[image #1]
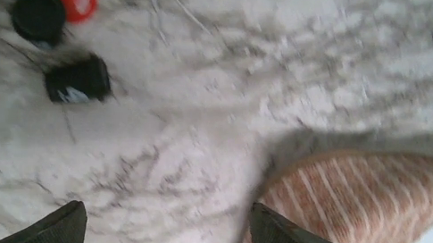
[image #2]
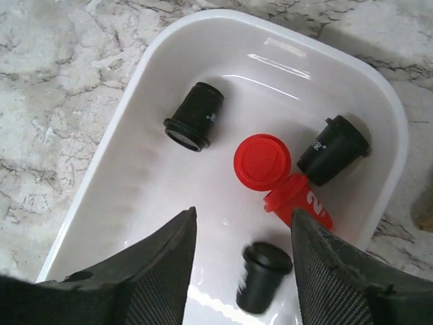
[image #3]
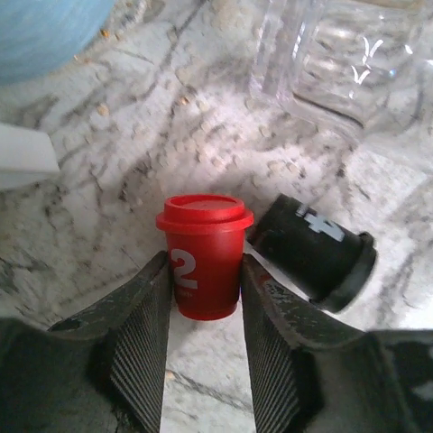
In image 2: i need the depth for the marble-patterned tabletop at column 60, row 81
0.266 m
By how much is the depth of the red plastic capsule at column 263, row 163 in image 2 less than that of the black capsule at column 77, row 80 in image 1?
0.046 m
